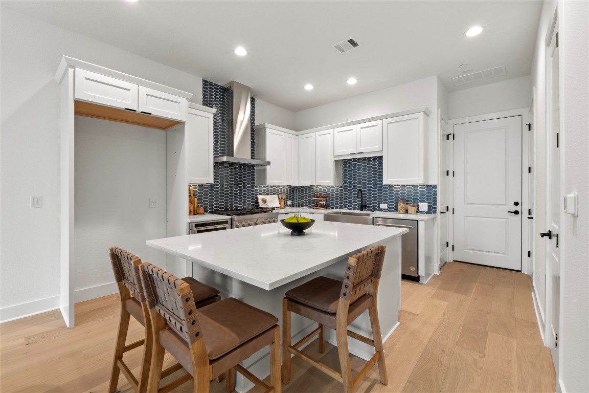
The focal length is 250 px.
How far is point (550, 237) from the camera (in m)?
1.835
